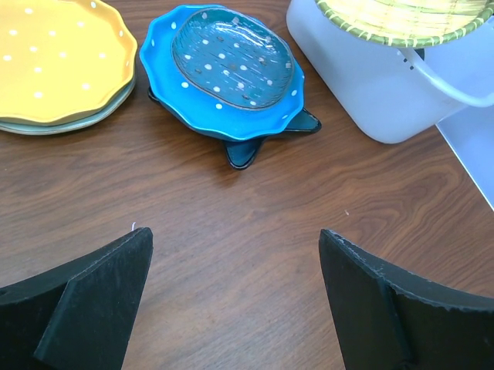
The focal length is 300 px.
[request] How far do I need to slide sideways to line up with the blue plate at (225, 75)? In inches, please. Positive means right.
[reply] -0.9
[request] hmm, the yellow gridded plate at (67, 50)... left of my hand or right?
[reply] left
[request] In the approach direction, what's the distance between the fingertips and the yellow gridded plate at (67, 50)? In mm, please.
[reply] 261
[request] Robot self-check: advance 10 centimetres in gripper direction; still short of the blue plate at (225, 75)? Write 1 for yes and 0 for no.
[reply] 1
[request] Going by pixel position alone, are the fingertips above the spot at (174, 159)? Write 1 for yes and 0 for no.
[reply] 0
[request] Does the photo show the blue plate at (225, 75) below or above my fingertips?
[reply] above
